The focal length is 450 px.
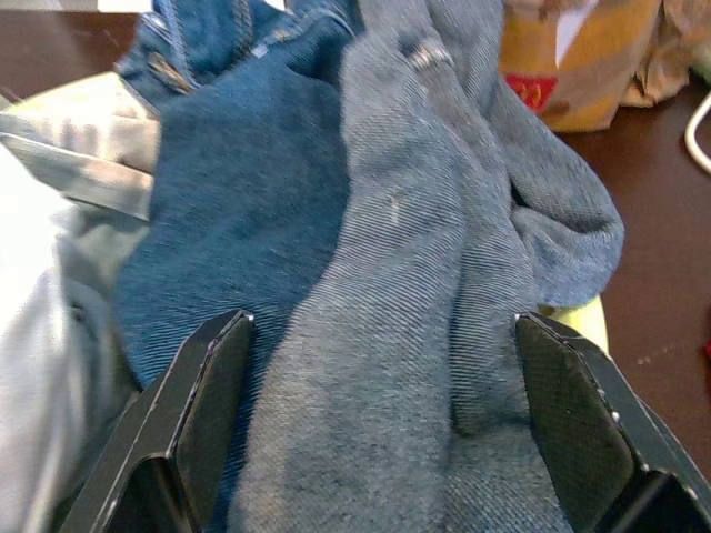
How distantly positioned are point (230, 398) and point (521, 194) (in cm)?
10.7

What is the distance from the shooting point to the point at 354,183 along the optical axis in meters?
0.121

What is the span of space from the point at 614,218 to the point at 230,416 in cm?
12.4

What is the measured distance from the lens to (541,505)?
0.289 feet

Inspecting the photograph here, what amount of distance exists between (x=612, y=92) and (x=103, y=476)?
314 millimetres

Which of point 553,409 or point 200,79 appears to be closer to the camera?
point 553,409

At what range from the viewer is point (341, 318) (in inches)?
3.87

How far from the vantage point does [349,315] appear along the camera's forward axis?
9.8cm

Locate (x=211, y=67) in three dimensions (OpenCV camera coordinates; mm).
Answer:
(-67, -88, 200)

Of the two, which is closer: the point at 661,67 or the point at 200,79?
the point at 200,79

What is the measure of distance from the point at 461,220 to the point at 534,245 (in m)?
0.032

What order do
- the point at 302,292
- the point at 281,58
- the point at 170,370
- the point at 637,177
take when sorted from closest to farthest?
the point at 170,370 → the point at 302,292 → the point at 281,58 → the point at 637,177

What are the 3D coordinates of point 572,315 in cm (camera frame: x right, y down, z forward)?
(7.7, 1.9, 16.4)

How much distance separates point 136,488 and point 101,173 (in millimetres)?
152

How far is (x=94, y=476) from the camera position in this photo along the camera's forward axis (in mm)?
63

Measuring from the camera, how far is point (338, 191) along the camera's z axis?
0.456 feet

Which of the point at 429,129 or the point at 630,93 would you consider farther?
the point at 630,93

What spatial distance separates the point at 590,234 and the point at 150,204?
136 mm

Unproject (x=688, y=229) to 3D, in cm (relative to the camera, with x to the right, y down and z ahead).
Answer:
(19.2, -2.1, 26.5)

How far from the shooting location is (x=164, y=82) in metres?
0.195

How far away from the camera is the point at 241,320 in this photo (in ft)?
0.328

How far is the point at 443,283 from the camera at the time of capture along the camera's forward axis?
10.6 centimetres

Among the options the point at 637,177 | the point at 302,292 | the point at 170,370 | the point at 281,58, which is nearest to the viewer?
the point at 170,370
